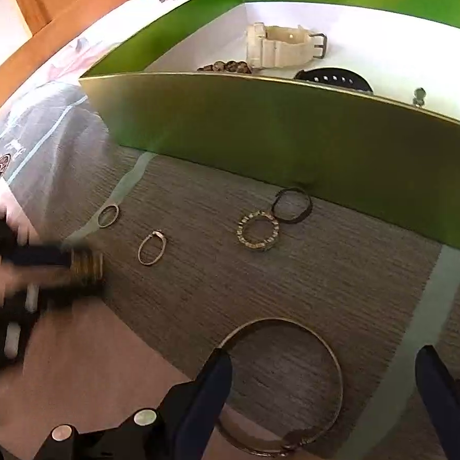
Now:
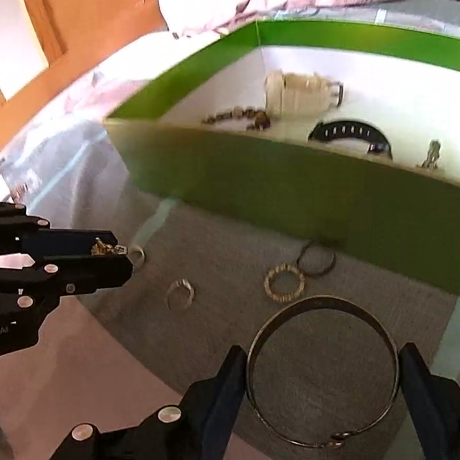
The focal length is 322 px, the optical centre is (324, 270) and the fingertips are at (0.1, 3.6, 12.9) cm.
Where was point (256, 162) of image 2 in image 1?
[233, 106]
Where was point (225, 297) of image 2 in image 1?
[198, 246]
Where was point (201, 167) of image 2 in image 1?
[179, 117]
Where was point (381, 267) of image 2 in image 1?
[359, 213]
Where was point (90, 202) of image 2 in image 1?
[70, 165]
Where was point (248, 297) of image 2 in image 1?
[221, 245]
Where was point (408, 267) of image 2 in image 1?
[387, 212]
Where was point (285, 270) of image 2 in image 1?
[260, 217]
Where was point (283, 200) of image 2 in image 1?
[256, 144]
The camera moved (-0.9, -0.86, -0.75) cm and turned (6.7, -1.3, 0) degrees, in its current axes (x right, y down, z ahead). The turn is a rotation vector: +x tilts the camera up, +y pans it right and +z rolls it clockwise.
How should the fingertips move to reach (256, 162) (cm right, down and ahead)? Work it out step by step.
Match in image 1: (233, 106)
Lens distortion: too large to triangulate
Depth: about 14.4 cm
Right of the camera: about -3.2 cm
Down from the camera: about -5.1 cm
From the fingertips = (right, down, depth) - fingertips = (-3.2, -5.1, 14.4) - (0.1, 3.6, 12.9) = (-3.3, -8.7, 1.5) cm
Between the fingers? no
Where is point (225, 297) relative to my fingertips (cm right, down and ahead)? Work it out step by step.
Match in image 1: (198, 246)
Lens distortion: too large to triangulate
Depth: about 17.2 cm
Right of the camera: about -5.5 cm
Down from the camera: about 1.5 cm
From the fingertips = (right, down, depth) - fingertips = (-5.5, 1.5, 17.2) - (0.1, 3.6, 12.9) = (-5.6, -2.1, 4.3) cm
Between the fingers? no
